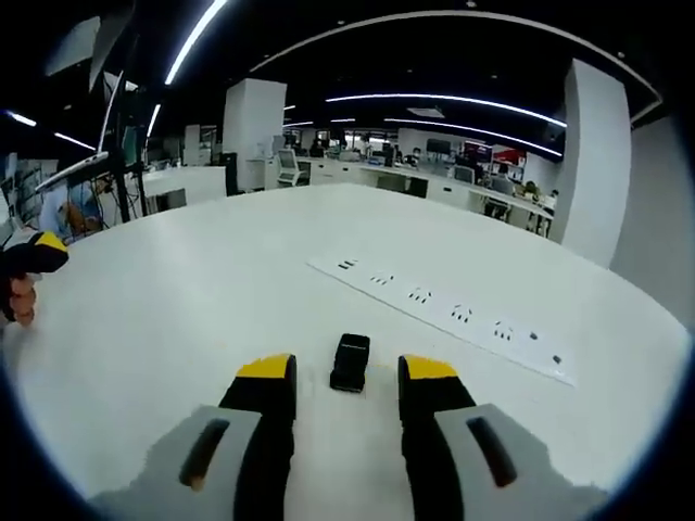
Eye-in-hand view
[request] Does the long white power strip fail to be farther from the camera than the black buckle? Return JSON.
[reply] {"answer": "no"}
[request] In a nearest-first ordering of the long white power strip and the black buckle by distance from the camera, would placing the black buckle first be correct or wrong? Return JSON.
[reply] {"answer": "correct"}
